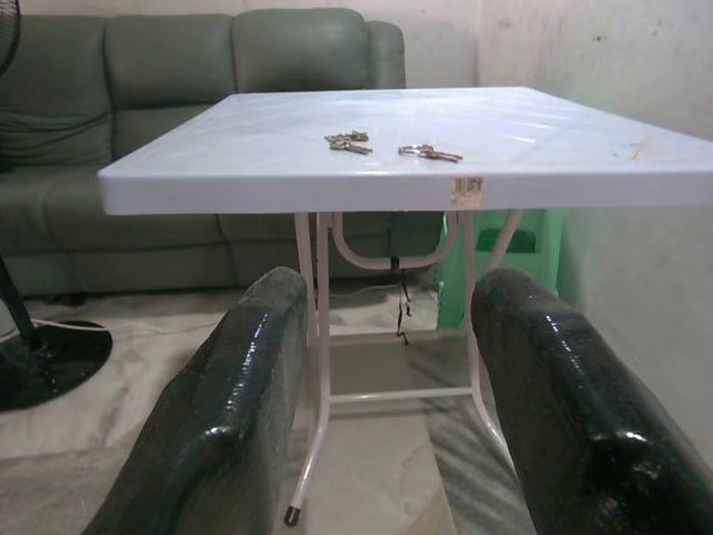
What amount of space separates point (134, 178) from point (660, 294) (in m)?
0.992

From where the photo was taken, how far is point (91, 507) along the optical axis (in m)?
0.892

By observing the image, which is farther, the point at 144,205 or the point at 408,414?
the point at 408,414

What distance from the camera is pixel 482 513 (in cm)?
87.6

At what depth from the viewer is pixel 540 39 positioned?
141.3 cm

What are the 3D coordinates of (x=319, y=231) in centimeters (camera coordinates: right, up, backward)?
(-7.9, 5.9, -94.8)

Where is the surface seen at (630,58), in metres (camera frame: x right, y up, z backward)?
(0.621, 0.457, -1.036)

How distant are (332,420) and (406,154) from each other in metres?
0.756

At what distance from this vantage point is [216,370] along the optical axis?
0.205 ft

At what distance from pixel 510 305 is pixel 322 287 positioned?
869 mm

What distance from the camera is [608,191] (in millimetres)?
467

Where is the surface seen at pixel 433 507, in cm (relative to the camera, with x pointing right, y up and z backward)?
(15.1, -48.6, -88.8)

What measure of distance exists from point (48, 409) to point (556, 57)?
166.9 cm

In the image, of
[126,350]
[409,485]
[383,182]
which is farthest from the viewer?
[126,350]

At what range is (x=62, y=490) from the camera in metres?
0.927

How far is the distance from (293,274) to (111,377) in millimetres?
1338

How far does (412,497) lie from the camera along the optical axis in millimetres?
906

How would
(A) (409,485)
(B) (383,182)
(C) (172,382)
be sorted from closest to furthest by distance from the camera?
(C) (172,382) → (B) (383,182) → (A) (409,485)

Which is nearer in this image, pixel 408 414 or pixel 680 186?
pixel 680 186

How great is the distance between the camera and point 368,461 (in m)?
0.976

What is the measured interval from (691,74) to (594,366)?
42.82 inches

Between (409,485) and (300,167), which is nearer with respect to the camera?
(300,167)

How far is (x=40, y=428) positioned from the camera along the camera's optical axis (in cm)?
107.5
